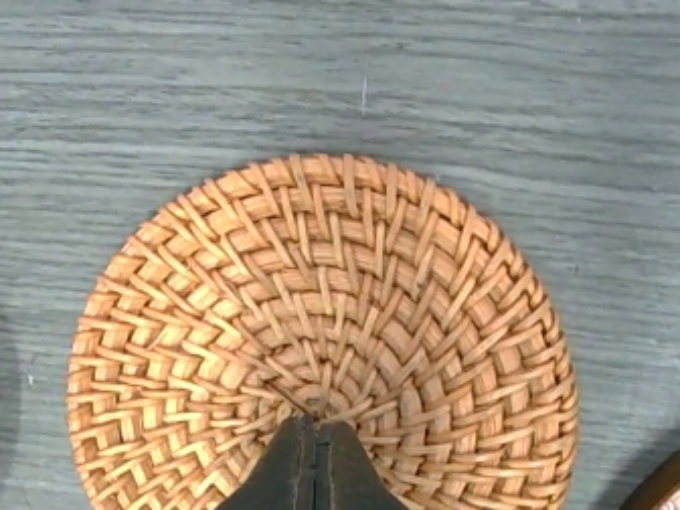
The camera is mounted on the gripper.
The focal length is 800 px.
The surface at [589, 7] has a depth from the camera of 14.4 cm.
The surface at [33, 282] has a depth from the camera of 16.0 cm.
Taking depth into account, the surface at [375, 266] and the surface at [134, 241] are 4.6 cm apart.
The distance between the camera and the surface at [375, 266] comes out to 14.5 cm.
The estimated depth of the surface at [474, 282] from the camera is 14.4 cm.
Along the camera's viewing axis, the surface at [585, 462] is 15.0 cm out.
